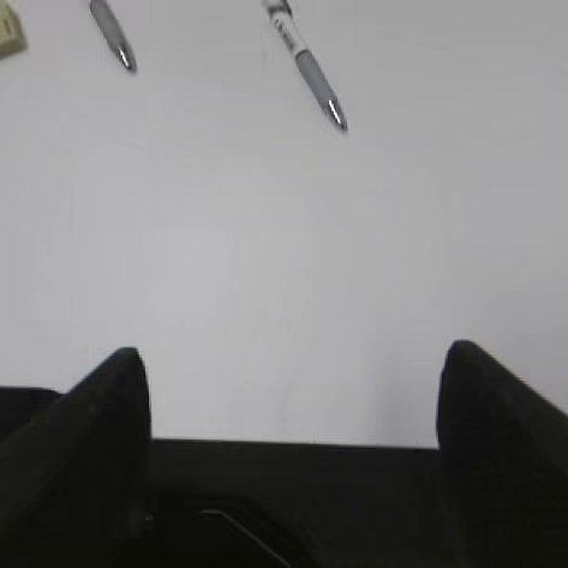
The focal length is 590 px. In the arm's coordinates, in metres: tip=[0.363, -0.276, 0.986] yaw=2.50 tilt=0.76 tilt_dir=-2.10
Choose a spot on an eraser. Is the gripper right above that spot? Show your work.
Eraser: at (3, 27)
Where the gripper would land: (328, 436)
Offset right in the image ≈ -0.200 m
Offset up in the image ≈ 0.256 m
Image right, in the arm's axes = (cos(yaw), sin(yaw)) = (cos(2.50), sin(2.50)) = (-0.801, 0.598)
Image up, in the arm's axes = (-sin(yaw), cos(yaw)) = (-0.598, -0.801)
Move = offset right * image right + offset up * image up = -0.200 * (-0.801, 0.598) + 0.256 * (-0.598, -0.801) = (0.007, -0.325) m
New position = tip + move = (0.363, -0.276) + (0.007, -0.325) = (0.370, -0.601) m
Distance to move = sqrt(0.007^2 + (-0.325)^2) = 0.325 m
Lined up (within 0.02 m)? 0.325 >= 0.02, so no
